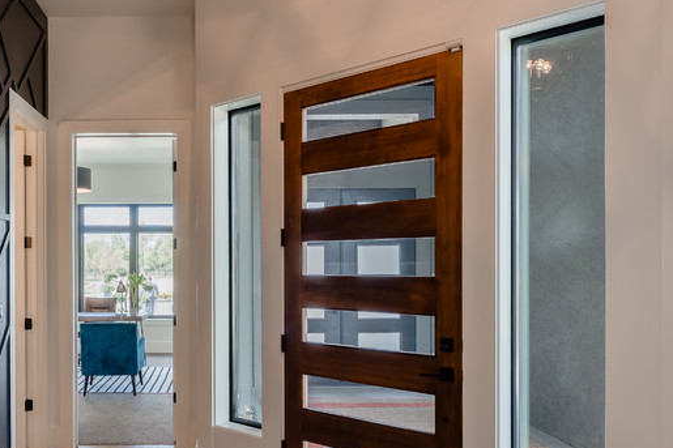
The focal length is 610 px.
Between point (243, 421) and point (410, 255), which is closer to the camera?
point (410, 255)

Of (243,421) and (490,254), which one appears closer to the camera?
(490,254)

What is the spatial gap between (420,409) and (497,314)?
57 centimetres

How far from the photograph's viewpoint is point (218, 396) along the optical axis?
343 cm

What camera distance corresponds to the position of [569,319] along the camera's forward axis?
2.47 metres

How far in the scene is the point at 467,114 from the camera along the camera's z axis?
266cm

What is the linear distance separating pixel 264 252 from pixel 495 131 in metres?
1.29

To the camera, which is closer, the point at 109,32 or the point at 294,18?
the point at 294,18

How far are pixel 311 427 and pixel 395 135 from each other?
4.86 feet

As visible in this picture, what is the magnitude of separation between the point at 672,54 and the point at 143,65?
3.22 m

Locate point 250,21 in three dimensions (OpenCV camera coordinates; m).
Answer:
(-0.49, -1.10, 3.38)

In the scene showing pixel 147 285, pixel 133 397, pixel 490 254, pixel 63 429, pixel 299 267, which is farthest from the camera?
pixel 147 285

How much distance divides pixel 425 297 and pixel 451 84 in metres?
0.90

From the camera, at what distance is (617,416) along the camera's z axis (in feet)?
6.37

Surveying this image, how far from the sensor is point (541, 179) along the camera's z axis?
8.44 feet

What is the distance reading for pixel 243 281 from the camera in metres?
3.44

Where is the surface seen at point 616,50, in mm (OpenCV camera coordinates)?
(787, -498, 2026)

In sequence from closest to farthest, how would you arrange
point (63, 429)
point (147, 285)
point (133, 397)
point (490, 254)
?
point (490, 254) < point (63, 429) < point (133, 397) < point (147, 285)

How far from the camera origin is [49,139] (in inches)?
154

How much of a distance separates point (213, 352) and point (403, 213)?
4.64ft

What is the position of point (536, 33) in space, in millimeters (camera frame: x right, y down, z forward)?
(736, -725, 2614)

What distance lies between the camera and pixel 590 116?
2473 millimetres

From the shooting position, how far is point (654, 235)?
6.05 feet
